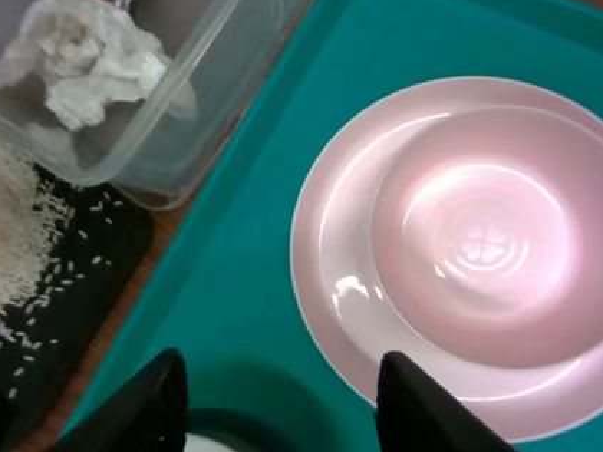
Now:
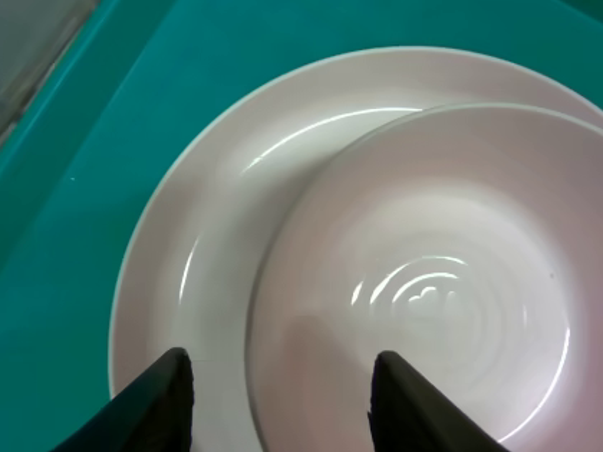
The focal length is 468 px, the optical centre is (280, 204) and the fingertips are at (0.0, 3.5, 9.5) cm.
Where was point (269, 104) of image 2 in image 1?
[372, 117]
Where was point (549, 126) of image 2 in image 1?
[536, 119]
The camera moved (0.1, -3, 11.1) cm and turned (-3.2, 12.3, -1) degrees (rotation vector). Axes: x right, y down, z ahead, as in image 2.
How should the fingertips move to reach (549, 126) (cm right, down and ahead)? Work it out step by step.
Match in image 1: (536, 119)
Lens distortion: small
Without the rotation = (536, 119) rotated by (3.2, -12.3, 1) degrees = (421, 104)
Shift in x = 421 - 549 = -128 px
Pixels from centre = 421 - 280 = 141 px
Depth = (focal length * move right - pixels from centre * move ahead) / shift = (468 * 0.1 - 141 * 11.1) / (-128) = (46.8 - 1565.1) / (-128) = -1518.3 / (-128) = 11.9 cm
Right of the camera = (x - centre x) * depth / focal length = (549 - 280) * 11.9 / 468 = 6.8 cm
Down from the camera = (y - centre y) * depth / focal length = (126 - 204) * 11.9 / 468 = -2.0 cm
From the fingertips = (right, down, depth) - fingertips = (6.8, -2.0, 11.9) - (0.0, 3.5, 9.5) = (6.8, -5.5, 2.4) cm
Would the fingertips close on that exact spot? no
